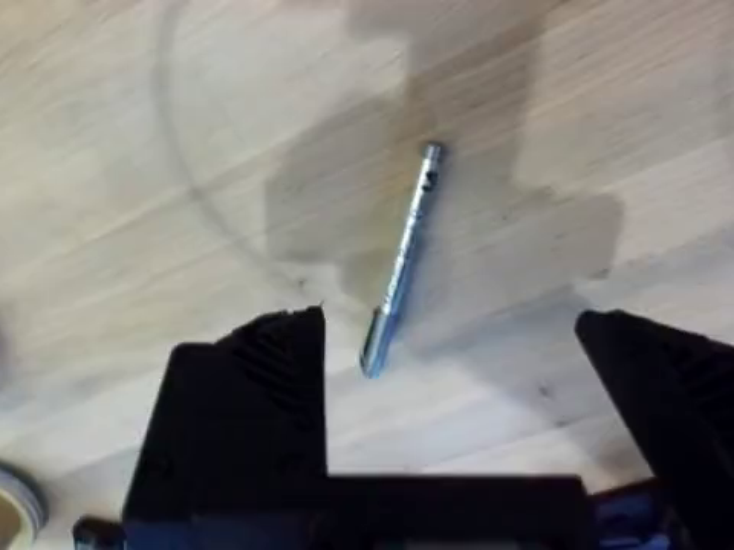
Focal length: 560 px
1. Could you estimate how far pixel (265, 167) is from the camera (cm)?
about 29.9 centimeters
2. Is distance camera to the pen smaller than 62 centimeters? Reply YES or NO.
YES
3. Not the pixel distance, the real one: how far is pixel (704, 174) from pixel (667, 164) (cm)?
about 1.9 centimeters
